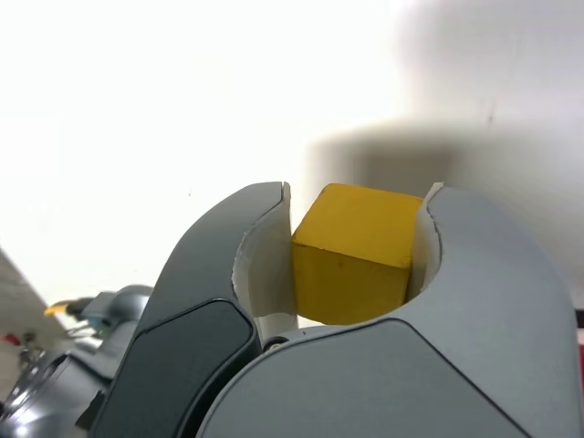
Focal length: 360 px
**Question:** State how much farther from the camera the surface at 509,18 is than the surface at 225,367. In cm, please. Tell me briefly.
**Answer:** Around 8.9 centimeters, I think.

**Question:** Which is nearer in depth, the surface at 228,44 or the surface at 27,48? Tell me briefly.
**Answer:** The surface at 228,44, by the look of it.

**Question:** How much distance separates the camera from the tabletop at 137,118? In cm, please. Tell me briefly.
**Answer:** About 23.4 centimeters from the camera.

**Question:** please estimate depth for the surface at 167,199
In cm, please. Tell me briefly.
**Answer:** 26.7 centimeters from the camera.

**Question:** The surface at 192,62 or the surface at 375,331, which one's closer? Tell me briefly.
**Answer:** That would be the surface at 375,331.

